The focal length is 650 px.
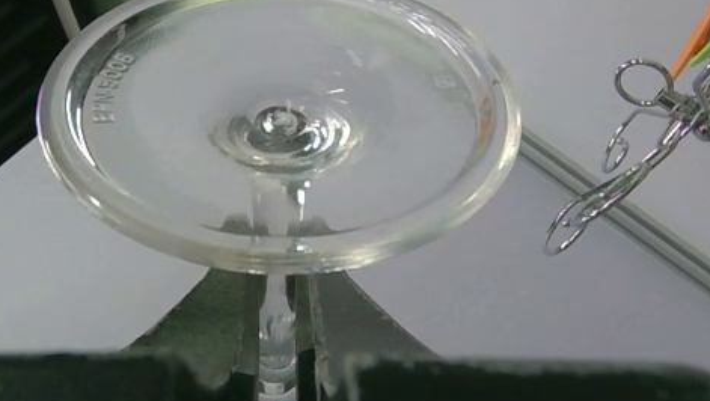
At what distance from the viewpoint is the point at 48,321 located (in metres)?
0.791

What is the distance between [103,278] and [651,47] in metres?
0.703

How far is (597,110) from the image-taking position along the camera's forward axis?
2.764 ft

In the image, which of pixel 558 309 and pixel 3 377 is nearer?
pixel 3 377

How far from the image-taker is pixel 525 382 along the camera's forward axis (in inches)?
1.40

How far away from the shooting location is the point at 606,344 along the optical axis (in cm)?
87.7

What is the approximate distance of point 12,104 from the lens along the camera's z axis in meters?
2.419

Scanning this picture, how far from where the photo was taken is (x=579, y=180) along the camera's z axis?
93.4 centimetres

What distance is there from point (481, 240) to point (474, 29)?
0.931ft

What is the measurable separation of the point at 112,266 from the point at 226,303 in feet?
2.610

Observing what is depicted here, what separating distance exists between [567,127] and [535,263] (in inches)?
7.35

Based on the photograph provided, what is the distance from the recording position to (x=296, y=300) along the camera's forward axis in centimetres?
9.8

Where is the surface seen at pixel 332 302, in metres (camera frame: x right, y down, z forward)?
(-0.004, 0.015, 0.096)

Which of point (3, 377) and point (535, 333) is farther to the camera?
point (535, 333)

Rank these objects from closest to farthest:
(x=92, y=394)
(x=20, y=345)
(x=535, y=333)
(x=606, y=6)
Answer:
(x=92, y=394) < (x=606, y=6) < (x=20, y=345) < (x=535, y=333)

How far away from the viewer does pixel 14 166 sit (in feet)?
2.822

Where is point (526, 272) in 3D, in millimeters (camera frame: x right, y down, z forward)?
(225, 94, 900)

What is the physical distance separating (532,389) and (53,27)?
2.561 meters

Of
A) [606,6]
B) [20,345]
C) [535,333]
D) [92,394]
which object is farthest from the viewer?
[535,333]

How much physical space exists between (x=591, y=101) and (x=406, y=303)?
34.5cm

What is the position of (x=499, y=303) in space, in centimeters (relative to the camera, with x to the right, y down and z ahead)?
(18.5, 13.3, 87.9)

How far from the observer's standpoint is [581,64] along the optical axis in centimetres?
80.7

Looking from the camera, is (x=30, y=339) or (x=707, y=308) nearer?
(x=30, y=339)
